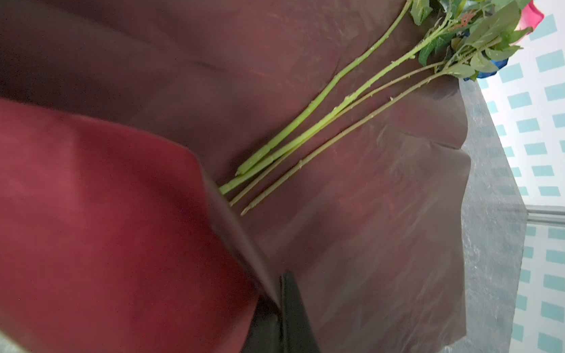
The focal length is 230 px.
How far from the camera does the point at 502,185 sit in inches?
18.61

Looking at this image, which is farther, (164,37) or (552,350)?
(552,350)

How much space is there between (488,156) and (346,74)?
0.403 m

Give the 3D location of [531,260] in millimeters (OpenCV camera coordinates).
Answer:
(575, 180, 546)

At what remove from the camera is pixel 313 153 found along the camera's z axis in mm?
202

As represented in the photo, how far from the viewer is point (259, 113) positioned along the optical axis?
0.577 ft

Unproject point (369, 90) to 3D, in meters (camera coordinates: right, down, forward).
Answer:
(0.096, -0.089, 0.247)

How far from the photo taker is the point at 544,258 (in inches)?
21.00

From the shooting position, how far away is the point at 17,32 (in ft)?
0.347

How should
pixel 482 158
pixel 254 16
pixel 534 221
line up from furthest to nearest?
pixel 534 221, pixel 482 158, pixel 254 16

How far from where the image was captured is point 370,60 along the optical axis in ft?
0.825

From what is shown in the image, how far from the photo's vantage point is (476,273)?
38.3 cm

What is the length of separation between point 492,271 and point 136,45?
59.0 centimetres

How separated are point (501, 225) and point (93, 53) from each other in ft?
2.123

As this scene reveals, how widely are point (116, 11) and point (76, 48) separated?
31 millimetres

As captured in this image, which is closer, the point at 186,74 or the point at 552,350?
the point at 186,74

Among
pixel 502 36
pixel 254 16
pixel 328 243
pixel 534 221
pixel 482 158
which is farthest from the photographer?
pixel 534 221

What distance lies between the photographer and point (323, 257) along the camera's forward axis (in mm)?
207

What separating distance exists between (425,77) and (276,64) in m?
0.244

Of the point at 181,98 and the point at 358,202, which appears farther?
the point at 358,202

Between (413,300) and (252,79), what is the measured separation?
0.293 m

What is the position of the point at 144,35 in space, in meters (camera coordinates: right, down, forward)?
(-0.086, -0.082, 0.135)

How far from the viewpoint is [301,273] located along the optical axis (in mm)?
193
